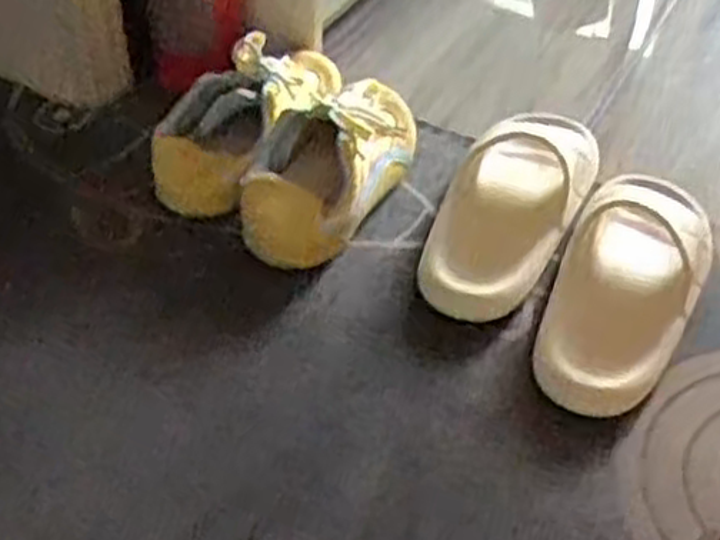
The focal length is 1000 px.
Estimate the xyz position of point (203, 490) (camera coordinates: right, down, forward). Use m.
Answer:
(-0.107, 0.152, 0.695)

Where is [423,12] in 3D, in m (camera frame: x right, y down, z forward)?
(0.071, -0.290, 1.126)

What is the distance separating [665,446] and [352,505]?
231 mm

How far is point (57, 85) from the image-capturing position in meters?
1.015

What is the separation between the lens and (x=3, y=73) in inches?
39.95

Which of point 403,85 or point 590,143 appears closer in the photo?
point 590,143

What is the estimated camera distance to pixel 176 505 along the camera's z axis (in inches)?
27.11

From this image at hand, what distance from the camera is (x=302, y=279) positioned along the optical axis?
32.91 inches

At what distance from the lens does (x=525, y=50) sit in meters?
1.162

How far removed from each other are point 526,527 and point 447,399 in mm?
119

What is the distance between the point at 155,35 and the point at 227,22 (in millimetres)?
72

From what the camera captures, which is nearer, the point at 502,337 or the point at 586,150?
the point at 502,337

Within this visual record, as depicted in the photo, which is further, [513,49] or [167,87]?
[513,49]

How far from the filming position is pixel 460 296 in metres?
0.799

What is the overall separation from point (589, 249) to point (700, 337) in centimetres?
11.9

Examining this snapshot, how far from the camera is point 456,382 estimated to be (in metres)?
0.766

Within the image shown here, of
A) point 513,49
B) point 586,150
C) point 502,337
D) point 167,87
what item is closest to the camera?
point 502,337

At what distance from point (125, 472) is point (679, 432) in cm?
39.9

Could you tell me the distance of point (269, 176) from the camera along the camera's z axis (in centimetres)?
82.8

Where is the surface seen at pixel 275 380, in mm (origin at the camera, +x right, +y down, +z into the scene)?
(-63, 82, 746)

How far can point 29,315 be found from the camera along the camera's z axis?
0.773 meters

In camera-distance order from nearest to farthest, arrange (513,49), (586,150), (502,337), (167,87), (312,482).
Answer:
(312,482) < (502,337) < (586,150) < (167,87) < (513,49)

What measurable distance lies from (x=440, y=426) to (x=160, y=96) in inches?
19.07
